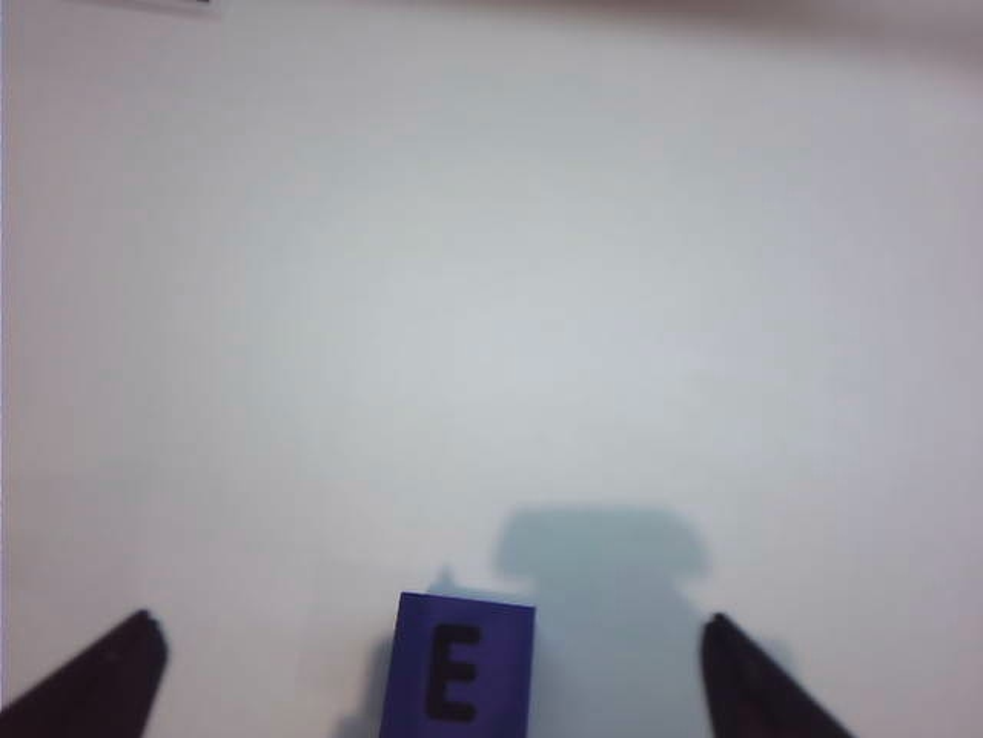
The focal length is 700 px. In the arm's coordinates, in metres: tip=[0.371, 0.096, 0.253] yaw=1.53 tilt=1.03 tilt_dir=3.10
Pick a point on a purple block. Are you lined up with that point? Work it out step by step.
Purple block: pixel (460, 671)
Spot straight below the gripper: (474, 695)
Gap right in the image ≈ -0.005 m
Gap up in the image ≈ 0.008 m
Image right, in the arm's axes = (cos(yaw), sin(yaw)) = (cos(1.53), sin(1.53)) = (0.041, 0.999)
Image up, in the arm's axes = (-sin(yaw), cos(yaw)) = (-0.999, 0.041)
Move = gap right × image right + gap up × image up = -0.005 × (0.041, 0.999) + 0.008 × (-0.999, 0.041) = (-0.008, -0.005) m
Goal = tip + move = (0.371, 0.096) + (-0.008, -0.005) = (0.363, 0.091) m
Length of the move = √((-0.008)² + (-0.005)²) = 0.009 m
Lined up (within 0.02 m)? 0.009 < 0.02, so yes
